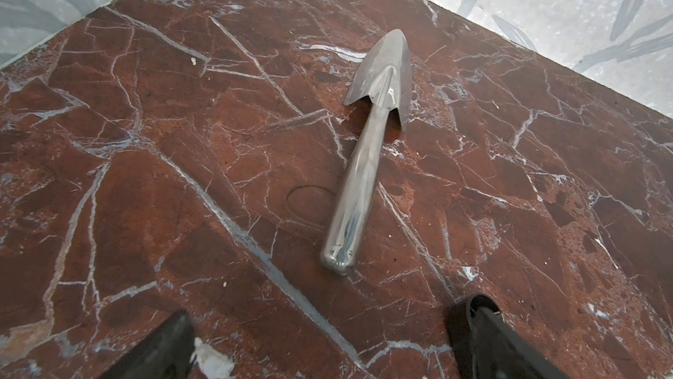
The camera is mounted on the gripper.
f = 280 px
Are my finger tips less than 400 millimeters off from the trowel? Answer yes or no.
Yes.
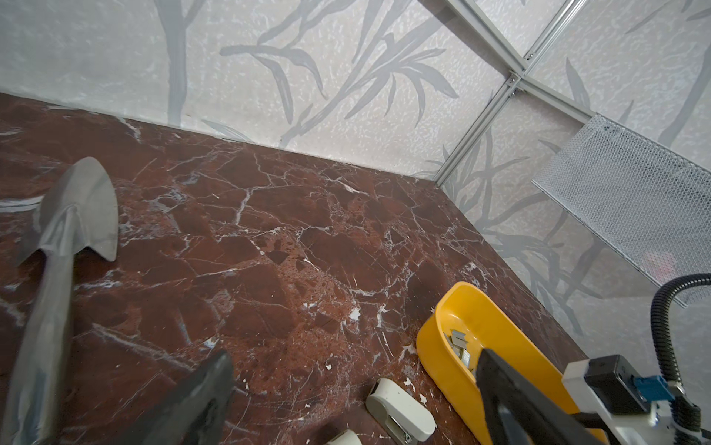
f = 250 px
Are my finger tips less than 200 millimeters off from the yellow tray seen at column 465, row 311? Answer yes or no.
No.
